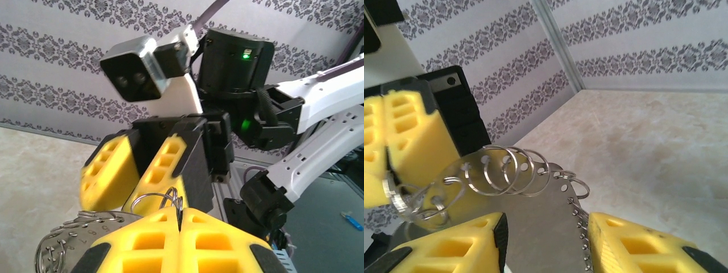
[INFO] farthest of the point at [709, 20] and the point at [570, 137]: the point at [570, 137]
[INFO] dist the point at [649, 204] to the point at [570, 137]: 324 millimetres
[INFO] the point at [690, 129] ↔ the point at [496, 111] distance: 594 millimetres
[INFO] closer to camera (the point at [496, 111] vs the point at [481, 160]): the point at [481, 160]
